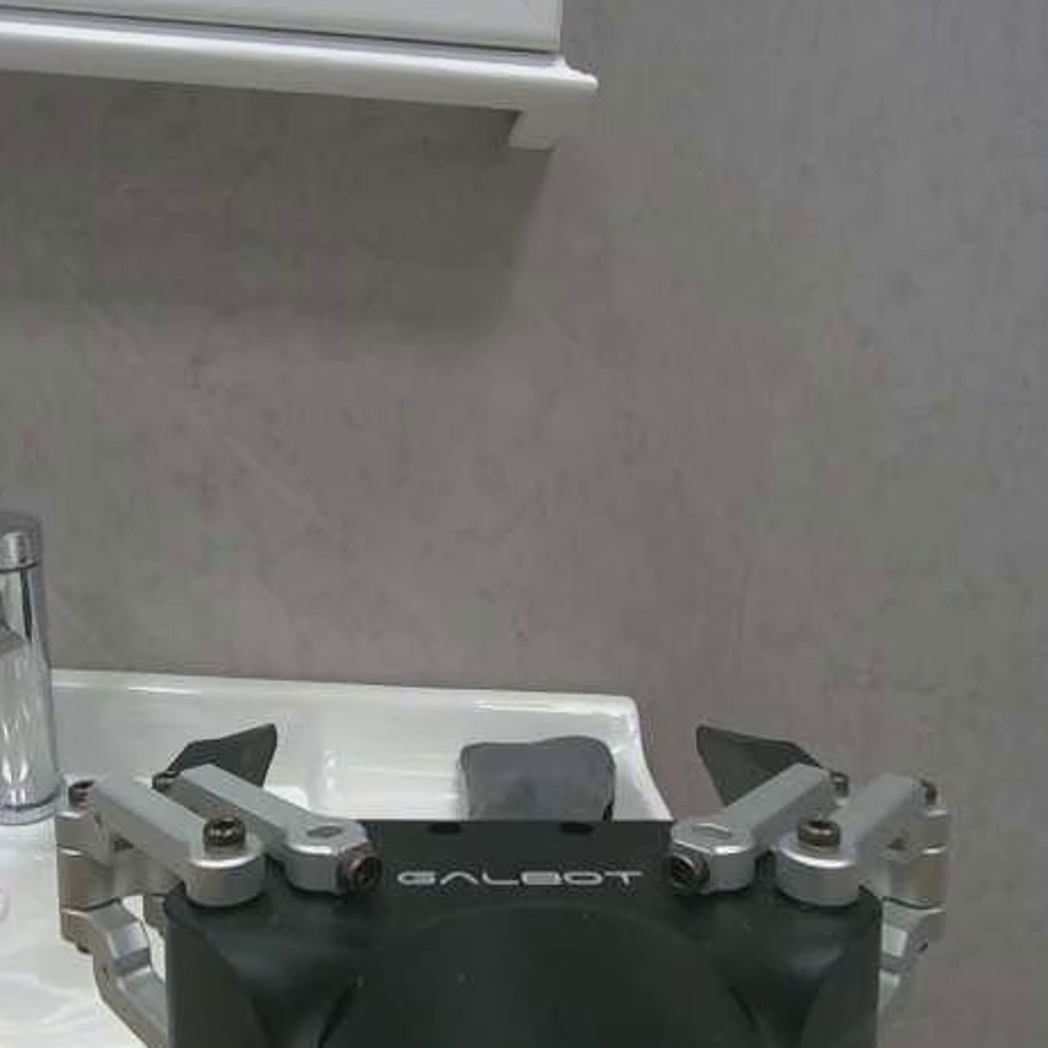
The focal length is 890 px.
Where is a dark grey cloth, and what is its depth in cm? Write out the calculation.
Position in the image: (563, 776)
Opposite edges: (466, 779), (613, 779)
Size in pixels = 613 − 466 = 147 px
True size ≈ 9.2 cm
Depth = focal length × true size / size in pixels = 890 × 9.2 / 147 = 55.7 cm
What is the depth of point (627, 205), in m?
0.565
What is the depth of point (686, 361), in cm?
58.9
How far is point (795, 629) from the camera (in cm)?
63.5
